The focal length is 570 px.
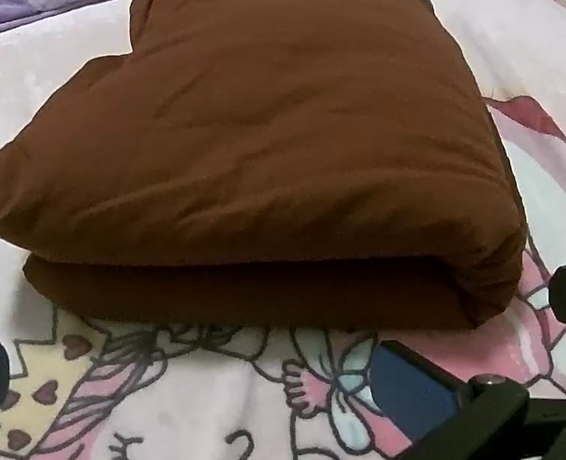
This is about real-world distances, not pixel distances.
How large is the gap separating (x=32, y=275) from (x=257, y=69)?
0.162 meters

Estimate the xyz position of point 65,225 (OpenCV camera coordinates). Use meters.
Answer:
(-0.099, -0.002, 0.246)

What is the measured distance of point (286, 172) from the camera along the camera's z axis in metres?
0.255

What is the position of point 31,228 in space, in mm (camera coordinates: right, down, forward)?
(-116, 0, 246)

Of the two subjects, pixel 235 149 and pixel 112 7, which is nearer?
pixel 235 149

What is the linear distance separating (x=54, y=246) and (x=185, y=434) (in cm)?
11.0

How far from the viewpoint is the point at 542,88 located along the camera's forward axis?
49.6cm

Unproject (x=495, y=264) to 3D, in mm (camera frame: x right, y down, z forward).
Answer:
(108, 18, 273)

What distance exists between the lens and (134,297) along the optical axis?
28.5 centimetres

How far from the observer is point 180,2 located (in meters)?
0.339

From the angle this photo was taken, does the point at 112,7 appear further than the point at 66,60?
Yes

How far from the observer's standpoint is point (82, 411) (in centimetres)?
26.0

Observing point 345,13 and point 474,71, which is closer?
point 345,13

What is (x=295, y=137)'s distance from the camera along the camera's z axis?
0.875 ft

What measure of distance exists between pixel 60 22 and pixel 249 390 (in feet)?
1.544

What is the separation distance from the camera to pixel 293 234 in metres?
0.250

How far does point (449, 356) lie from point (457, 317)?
21mm

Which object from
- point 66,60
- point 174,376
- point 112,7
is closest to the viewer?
point 174,376

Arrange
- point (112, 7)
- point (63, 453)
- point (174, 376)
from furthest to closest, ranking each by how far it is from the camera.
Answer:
point (112, 7) > point (174, 376) > point (63, 453)

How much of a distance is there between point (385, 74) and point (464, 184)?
7.7 centimetres

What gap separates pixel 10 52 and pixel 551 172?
510mm

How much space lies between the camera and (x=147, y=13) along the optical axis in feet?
1.131

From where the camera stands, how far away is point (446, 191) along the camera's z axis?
0.259 meters
